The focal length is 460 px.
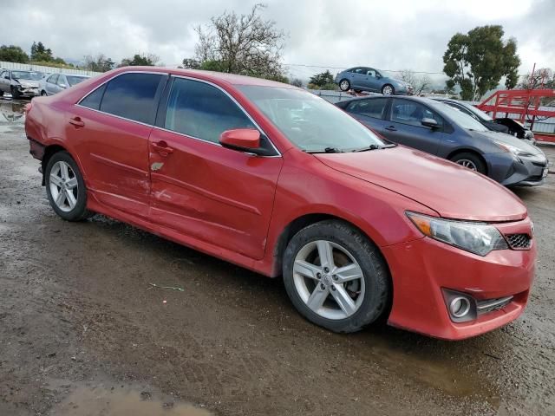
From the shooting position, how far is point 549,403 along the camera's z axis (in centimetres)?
246

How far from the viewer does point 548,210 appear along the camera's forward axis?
714 cm

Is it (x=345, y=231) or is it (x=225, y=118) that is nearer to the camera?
(x=345, y=231)

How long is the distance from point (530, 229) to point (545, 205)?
529cm

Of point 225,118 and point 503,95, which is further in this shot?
point 503,95

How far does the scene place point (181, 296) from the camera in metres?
3.32

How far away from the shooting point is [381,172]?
298cm

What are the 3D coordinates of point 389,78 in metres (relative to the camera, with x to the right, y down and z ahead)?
(4.95, -5.71, 20.27)

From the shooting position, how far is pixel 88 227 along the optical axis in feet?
15.2

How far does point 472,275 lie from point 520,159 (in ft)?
19.0

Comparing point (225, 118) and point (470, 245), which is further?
point (225, 118)

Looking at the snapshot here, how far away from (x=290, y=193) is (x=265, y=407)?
132 centimetres

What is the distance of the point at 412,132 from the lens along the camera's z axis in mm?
7781

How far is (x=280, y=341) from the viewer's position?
2848 mm

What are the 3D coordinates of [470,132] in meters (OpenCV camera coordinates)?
(3.15, -1.24, 7.51)

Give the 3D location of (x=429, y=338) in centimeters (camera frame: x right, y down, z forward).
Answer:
(101, 87, 306)

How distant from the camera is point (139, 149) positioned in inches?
150

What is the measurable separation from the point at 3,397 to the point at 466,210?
262 cm

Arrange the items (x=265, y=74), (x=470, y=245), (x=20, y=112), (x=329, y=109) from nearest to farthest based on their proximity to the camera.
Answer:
(x=470, y=245), (x=329, y=109), (x=20, y=112), (x=265, y=74)

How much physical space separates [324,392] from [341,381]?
0.14m

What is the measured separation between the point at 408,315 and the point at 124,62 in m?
48.8

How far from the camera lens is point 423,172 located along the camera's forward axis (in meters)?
3.17

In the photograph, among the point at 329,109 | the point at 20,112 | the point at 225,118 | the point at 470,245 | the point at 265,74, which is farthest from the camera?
the point at 265,74
